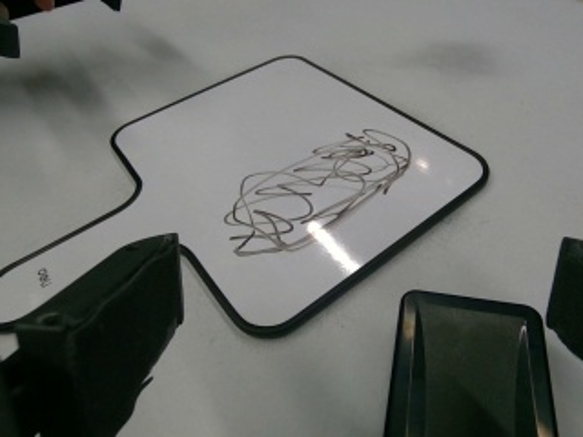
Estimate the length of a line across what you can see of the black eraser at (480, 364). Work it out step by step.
Real size ≈ 5.0 cm
Edge pixels: (392, 364), (547, 364)
Size in pixels = 547 − 392 = 155 px
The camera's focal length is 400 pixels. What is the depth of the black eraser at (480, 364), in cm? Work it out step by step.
Depth = focal length × real size / size in pixels = 400 × 5.0 / 155 = 12.9 cm
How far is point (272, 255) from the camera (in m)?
0.19
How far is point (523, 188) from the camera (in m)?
0.21
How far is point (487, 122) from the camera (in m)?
0.25
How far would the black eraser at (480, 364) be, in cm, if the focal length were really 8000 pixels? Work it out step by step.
Depth = focal length × real size / size in pixels = 8000 × 5.0 / 155 = 258.1 cm
